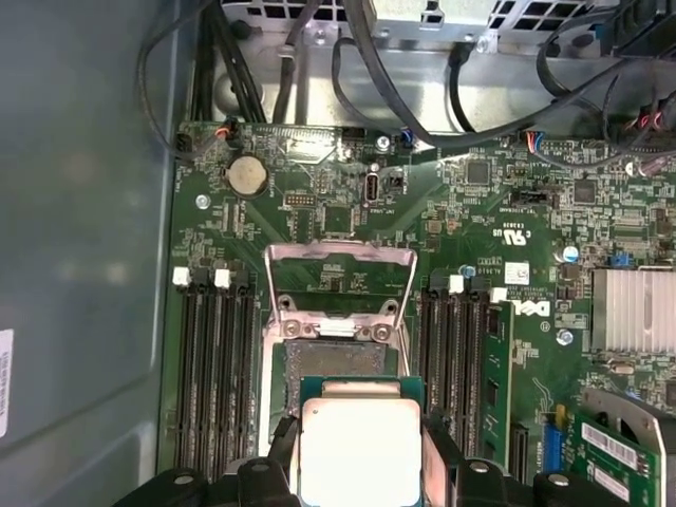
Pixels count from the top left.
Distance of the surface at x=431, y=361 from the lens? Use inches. 9 inches
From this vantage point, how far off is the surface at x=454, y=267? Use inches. 9 inches
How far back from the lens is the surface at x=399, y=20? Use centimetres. 15 centimetres
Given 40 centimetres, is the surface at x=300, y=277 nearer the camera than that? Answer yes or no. yes
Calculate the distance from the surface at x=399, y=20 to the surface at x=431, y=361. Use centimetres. 16 centimetres
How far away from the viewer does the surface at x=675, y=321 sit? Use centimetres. 21 centimetres
